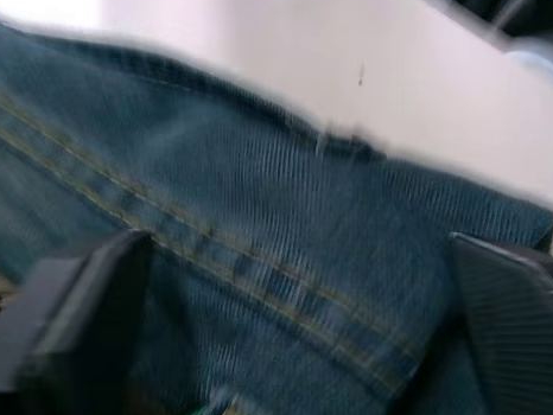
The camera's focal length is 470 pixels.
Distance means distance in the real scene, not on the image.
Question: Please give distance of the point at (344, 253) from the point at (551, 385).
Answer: 47 millimeters.

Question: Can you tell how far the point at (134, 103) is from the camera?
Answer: 132 millimeters.

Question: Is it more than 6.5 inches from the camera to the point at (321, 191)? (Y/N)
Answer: N.

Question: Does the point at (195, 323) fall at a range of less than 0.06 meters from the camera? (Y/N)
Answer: N.

